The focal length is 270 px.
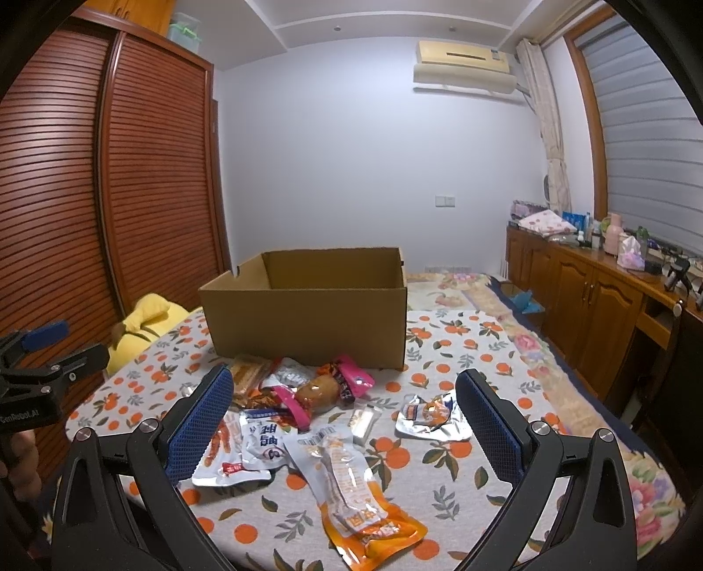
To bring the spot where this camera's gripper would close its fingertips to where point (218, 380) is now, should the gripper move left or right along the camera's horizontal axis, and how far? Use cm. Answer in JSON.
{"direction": "left", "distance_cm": 5.0}

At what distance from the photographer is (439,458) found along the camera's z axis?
0.216 meters

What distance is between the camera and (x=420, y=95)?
5.666ft

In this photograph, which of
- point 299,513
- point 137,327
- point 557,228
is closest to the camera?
point 299,513

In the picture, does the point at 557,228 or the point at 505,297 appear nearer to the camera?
the point at 505,297

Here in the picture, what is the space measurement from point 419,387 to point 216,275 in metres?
1.305

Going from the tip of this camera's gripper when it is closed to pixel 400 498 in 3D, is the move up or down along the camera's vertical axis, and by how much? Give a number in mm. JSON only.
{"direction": "down", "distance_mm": 144}

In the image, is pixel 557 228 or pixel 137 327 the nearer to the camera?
pixel 137 327

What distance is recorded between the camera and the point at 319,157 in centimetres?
202.9

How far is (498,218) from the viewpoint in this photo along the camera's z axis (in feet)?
6.560

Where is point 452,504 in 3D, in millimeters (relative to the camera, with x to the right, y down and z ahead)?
(93, 184, 165)

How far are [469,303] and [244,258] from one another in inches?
79.36

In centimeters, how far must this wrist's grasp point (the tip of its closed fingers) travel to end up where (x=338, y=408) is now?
19.9

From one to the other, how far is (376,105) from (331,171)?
688 mm

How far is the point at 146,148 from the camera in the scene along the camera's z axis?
750 mm

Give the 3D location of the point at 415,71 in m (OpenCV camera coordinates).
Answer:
(0.543, -1.676, 1.511)

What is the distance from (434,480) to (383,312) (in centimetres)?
20.5

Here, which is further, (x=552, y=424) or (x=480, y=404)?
(x=552, y=424)

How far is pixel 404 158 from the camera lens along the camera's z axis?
6.405ft

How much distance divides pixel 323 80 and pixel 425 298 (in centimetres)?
196.0

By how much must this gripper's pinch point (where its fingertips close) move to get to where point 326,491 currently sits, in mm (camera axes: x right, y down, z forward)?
(-16, 136, 57)

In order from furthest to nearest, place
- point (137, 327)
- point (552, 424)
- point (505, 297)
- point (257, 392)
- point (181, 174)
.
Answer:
point (505, 297) > point (181, 174) > point (137, 327) > point (257, 392) > point (552, 424)

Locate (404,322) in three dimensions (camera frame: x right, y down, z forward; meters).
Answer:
(0.076, 0.040, 0.334)

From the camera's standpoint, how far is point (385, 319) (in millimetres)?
335

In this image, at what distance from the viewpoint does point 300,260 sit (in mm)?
570

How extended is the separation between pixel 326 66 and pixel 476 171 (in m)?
1.561

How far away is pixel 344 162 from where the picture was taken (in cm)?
202.4
